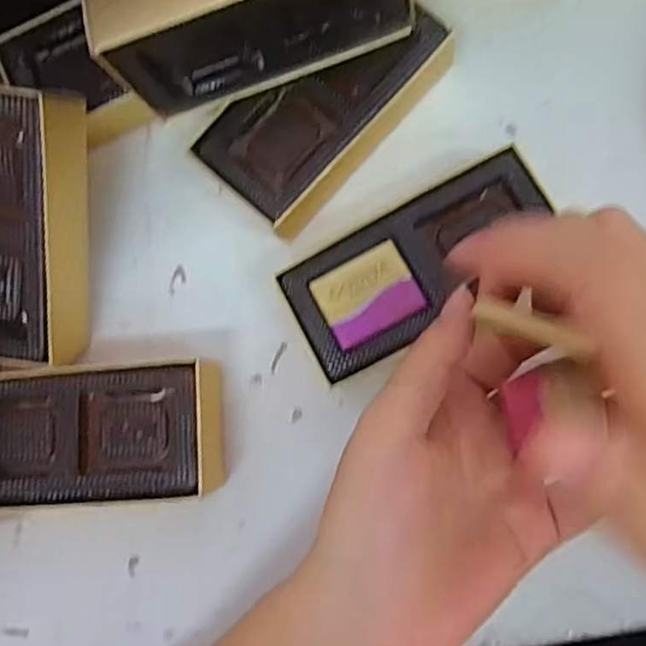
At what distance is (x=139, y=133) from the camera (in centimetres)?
30.4

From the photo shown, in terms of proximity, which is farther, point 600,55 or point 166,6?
point 600,55

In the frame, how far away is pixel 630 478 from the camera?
136mm

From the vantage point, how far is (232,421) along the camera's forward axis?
0.288 meters

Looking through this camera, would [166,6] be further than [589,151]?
No

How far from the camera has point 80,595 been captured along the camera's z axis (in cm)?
29.7

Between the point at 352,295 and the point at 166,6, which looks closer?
the point at 166,6

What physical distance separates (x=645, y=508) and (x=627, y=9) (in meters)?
0.235

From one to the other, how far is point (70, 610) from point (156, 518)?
0.197 feet

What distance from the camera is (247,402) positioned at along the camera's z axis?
0.946 ft

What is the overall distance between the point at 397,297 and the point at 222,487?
118 millimetres

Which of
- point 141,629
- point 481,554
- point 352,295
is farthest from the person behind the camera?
point 141,629

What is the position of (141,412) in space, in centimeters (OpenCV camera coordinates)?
(-7.7, 3.8, 27.2)

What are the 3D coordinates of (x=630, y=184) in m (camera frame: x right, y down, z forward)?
(0.136, -0.062, 0.267)

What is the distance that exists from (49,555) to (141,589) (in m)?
0.048

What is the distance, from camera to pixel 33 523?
30.1 centimetres

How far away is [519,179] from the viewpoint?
244mm

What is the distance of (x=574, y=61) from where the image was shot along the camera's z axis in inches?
10.73

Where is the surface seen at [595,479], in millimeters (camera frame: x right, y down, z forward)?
(59, 34, 135)

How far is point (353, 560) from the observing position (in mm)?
189

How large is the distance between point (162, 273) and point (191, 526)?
11.6cm

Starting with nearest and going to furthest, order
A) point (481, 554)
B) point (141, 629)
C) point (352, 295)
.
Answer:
point (481, 554)
point (352, 295)
point (141, 629)
